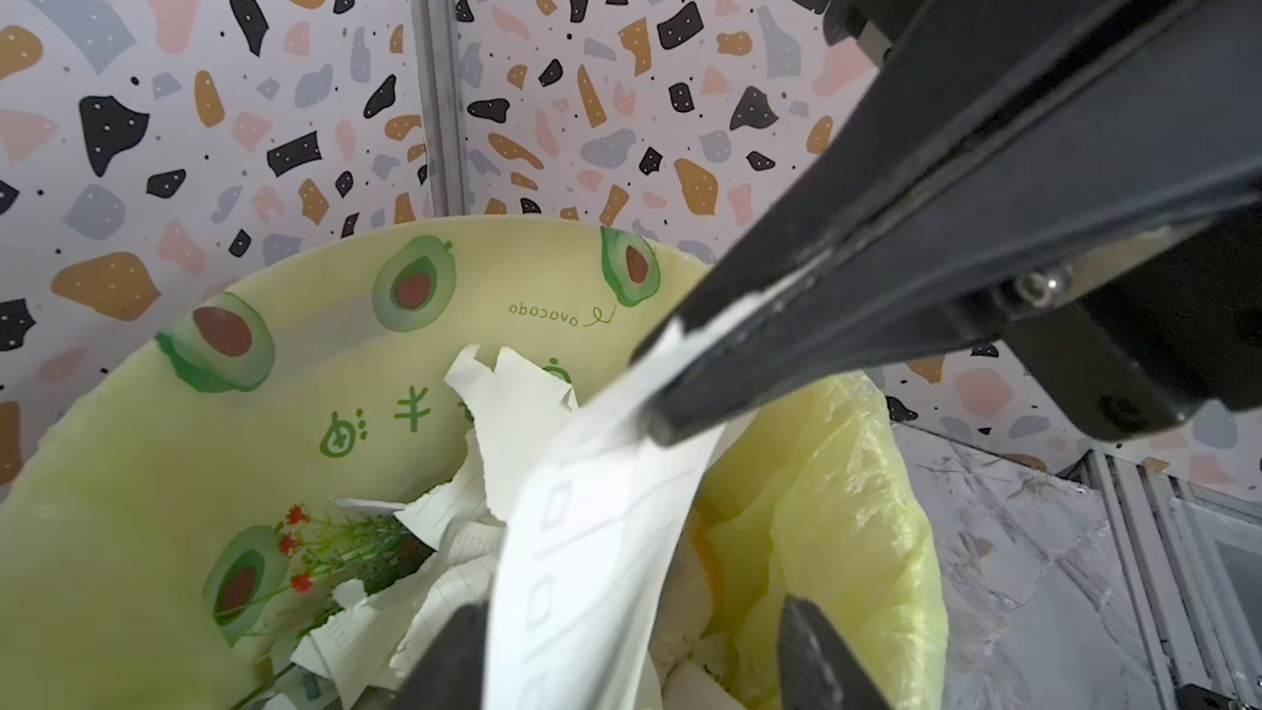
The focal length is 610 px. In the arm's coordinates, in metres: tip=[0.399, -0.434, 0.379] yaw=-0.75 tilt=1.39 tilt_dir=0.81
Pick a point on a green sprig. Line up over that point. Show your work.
Green sprig: pixel (343, 550)
Going straight down, the gripper lands at: (635, 665)
Offset right in the image ≈ -0.121 m
Offset up in the image ≈ 0.108 m
Image right, in the arm's axes = (cos(yaw), sin(yaw)) = (cos(-0.75), sin(-0.75)) = (0.732, -0.682)
Image up, in the arm's axes = (-sin(yaw), cos(yaw)) = (0.682, 0.732)
Move = offset right · image right + offset up · image up = -0.121 · (0.732, -0.682) + 0.108 · (0.682, 0.732) = (-0.015, 0.162) m
Goal = tip + move = (0.399, -0.434) + (-0.015, 0.162) = (0.384, -0.272) m
Length of the move = √((-0.015)² + 0.162²) = 0.163 m
Lined up before the move (within 0.02 m)? 0.163 ≥ 0.02, so no
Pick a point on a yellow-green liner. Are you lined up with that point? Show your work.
Yellow-green liner: pixel (107, 475)
Going straight down, the gripper lands at: (635, 665)
Offset right in the image ≈ -0.165 m
Offset up in the image ≈ 0.076 m
Image right, in the arm's axes = (cos(yaw), sin(yaw)) = (cos(-0.75), sin(-0.75)) = (0.732, -0.682)
Image up, in the arm's axes = (-sin(yaw), cos(yaw)) = (0.682, 0.732)
Move = offset right · image right + offset up · image up = -0.165 · (0.732, -0.682) + 0.076 · (0.682, 0.732) = (-0.069, 0.168) m
Goal = tip + move = (0.399, -0.434) + (-0.069, 0.168) = (0.330, -0.266) m
Length of the move = √((-0.069)² + 0.168²) = 0.182 m
Lined up (within 0.02 m)? 0.182 ≥ 0.02, so no
